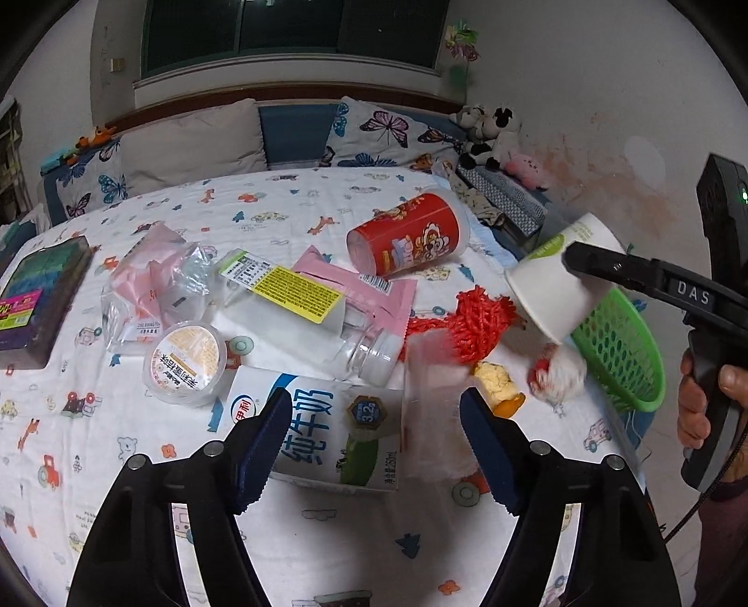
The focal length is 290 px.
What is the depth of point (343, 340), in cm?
24.4
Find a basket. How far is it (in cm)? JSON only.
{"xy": [616, 344], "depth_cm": 39.8}
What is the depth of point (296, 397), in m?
0.163
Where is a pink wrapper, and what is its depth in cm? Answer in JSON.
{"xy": [383, 300], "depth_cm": 24.5}
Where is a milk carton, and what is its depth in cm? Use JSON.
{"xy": [341, 443], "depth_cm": 14.8}
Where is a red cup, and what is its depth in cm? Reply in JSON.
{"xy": [429, 226], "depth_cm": 27.8}
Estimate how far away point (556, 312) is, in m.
0.167
